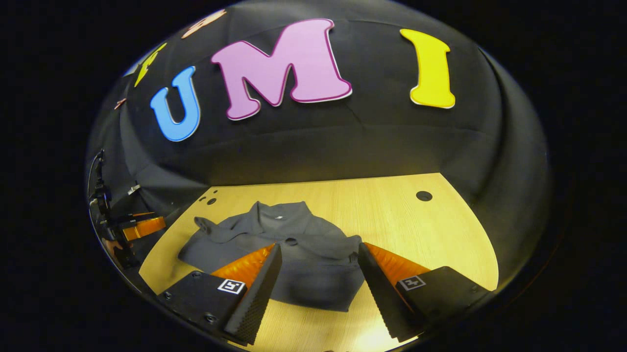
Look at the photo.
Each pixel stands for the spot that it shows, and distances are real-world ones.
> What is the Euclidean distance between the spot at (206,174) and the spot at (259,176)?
267 mm.
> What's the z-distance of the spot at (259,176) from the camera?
594 mm.
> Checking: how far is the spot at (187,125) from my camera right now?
397 mm.
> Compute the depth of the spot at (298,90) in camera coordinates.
326 mm.
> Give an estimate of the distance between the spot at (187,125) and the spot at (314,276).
644 mm.
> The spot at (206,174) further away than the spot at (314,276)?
Yes.
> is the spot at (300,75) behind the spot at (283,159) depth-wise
No.
